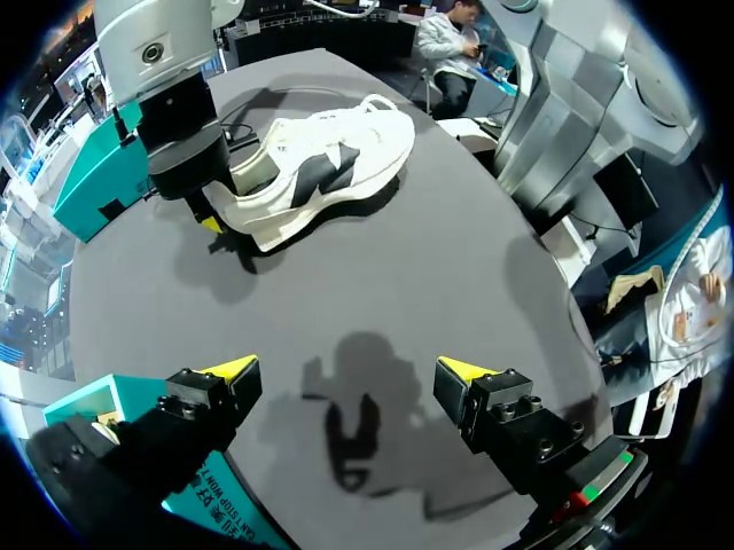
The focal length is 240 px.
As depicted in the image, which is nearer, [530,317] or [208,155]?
[208,155]

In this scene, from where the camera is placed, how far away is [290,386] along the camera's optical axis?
0.841 feet

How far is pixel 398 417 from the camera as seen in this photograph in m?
0.249

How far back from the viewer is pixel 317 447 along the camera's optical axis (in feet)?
0.752

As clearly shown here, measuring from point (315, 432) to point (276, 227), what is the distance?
254 millimetres

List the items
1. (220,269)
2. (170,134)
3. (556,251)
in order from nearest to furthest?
1. (170,134)
2. (220,269)
3. (556,251)

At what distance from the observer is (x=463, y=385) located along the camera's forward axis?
0.083 metres

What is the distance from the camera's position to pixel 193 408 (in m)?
0.056

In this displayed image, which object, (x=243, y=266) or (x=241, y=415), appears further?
(x=243, y=266)

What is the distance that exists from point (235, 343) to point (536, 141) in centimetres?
82.2

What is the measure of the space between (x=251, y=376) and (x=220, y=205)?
0.705 ft

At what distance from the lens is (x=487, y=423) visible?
0.063 meters

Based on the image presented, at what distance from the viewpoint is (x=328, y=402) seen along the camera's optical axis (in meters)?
0.252

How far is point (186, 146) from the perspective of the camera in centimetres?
12.9

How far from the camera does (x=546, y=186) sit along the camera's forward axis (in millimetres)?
553

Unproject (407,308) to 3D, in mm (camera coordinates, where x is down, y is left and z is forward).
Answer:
(46, -63, 302)

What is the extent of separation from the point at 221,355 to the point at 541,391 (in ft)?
1.522

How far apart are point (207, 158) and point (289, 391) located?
0.253m

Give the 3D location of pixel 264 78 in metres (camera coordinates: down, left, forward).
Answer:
(-0.625, 0.300, 0.547)

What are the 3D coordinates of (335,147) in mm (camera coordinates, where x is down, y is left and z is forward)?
(-148, 26, 258)

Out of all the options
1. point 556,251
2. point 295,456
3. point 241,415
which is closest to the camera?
point 241,415

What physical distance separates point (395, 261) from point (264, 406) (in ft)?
0.827

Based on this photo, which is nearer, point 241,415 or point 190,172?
point 241,415
